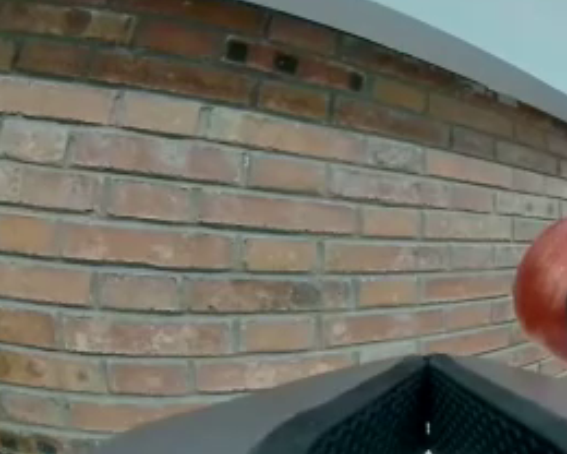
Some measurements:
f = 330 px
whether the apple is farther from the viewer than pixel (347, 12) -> no
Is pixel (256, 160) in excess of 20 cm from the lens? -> yes
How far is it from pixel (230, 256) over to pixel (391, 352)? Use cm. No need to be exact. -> 31 cm
